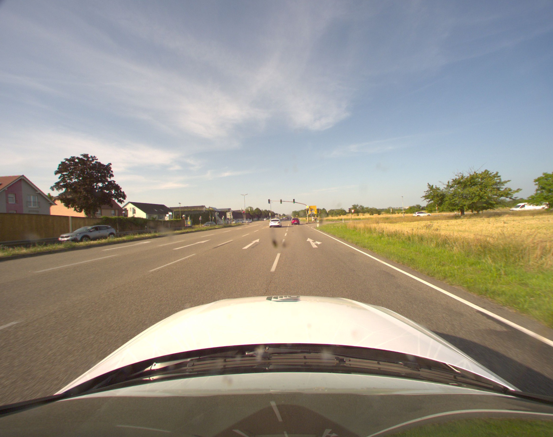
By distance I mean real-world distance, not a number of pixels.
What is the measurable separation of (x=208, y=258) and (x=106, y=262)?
365 centimetres

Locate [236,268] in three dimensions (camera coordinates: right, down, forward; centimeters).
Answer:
(-135, 154, 637)

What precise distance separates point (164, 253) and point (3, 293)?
17.0 ft

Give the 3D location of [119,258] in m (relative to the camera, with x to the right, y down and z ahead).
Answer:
(-6.56, 1.68, 8.45)

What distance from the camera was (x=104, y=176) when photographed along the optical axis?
31.4 metres

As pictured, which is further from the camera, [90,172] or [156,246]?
[90,172]

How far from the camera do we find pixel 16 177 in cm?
3474

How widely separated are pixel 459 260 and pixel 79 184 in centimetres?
3940

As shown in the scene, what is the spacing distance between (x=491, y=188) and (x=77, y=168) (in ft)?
186

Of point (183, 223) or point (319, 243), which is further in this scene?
point (183, 223)

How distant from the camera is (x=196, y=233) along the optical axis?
23.2 m

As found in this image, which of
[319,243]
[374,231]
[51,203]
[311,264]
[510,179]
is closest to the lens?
[311,264]

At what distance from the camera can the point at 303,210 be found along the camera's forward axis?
55.7 metres

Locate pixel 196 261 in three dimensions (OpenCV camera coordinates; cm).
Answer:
(-304, 157, 748)

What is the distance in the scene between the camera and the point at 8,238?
17412 mm

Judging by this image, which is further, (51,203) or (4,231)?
(51,203)

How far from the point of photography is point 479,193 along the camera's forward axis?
2791 cm

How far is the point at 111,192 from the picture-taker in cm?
3117

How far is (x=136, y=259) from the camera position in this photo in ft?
26.7

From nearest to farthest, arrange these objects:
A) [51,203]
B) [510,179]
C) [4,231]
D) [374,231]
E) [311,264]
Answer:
[311,264] → [374,231] → [4,231] → [510,179] → [51,203]

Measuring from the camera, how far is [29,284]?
16.9 feet

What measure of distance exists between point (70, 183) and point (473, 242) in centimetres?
4386

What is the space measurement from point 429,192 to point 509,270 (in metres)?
35.3
